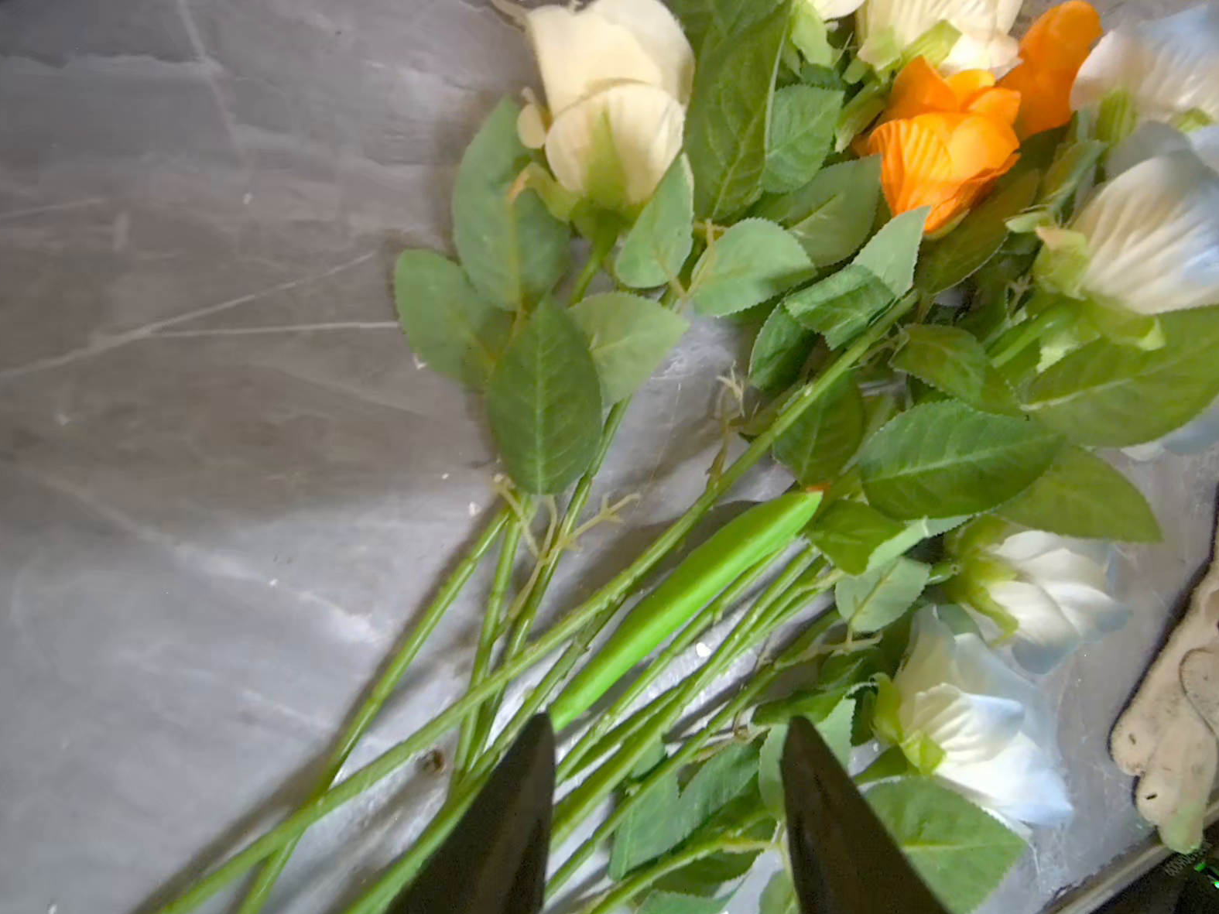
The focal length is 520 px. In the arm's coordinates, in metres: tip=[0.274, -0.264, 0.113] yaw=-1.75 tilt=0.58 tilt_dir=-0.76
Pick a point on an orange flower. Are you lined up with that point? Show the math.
Orange flower: pixel (1062, 36)
Going straight down, the gripper lands at: (578, 617)
Gap right in the image ≈ 0.197 m
Gap up in the image ≈ 0.213 m
Image right, in the arm's axes = (cos(yaw), sin(yaw)) = (cos(-1.75), sin(-1.75)) = (-0.178, -0.984)
Image up, in the arm's axes = (-sin(yaw), cos(yaw)) = (0.984, -0.178)
Move = gap right × image right + gap up × image up = 0.197 × (-0.178, -0.984) + 0.213 × (0.984, -0.178) = (0.175, -0.232) m
Goal = tip + move = (0.274, -0.264) + (0.175, -0.232) = (0.449, -0.496) m
Length of the move = √(0.175² + (-0.232)²) = 0.291 m
Lined up (within 0.02 m)? 0.291 ≥ 0.02, so no
